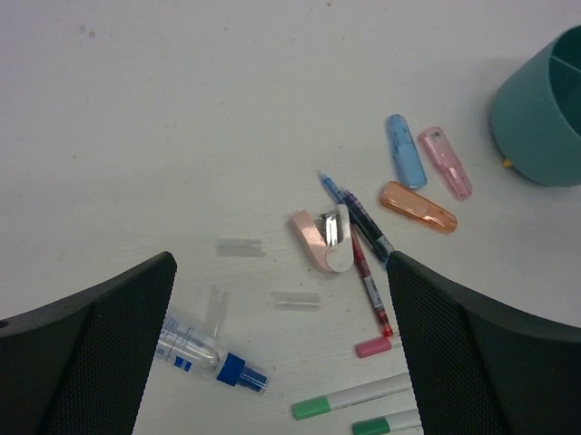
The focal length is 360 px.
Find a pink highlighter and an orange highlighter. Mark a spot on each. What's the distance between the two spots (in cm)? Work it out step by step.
Pink highlighter: pixel (445, 161), depth ~ 37.7 cm
Orange highlighter: pixel (418, 207), depth ~ 35.8 cm
Offset across the image ~ 6.1 cm
Depth offset = 37.7 - 35.8 = 1.9 cm
Straight-line distance = sqrt(offset across the image**2 + depth offset**2) = sqrt(6.1**2 + 1.9**2) = 6.4 cm
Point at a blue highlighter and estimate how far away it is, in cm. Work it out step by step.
Location: (404, 149)
Opposite edges: (391, 115), (416, 190)
Span in the image = sqrt((416 - 391)**2 + (190 - 115)**2) = 79 px
True span ~ 8.7 cm
Depth = focal length * true span / span in the image = 360 * 8.7 / 79 = 39.6 cm
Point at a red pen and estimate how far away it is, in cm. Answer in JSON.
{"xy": [368, 285], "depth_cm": 33.6}
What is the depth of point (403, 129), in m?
0.377
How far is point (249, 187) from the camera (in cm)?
34.5
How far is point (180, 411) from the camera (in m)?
0.290
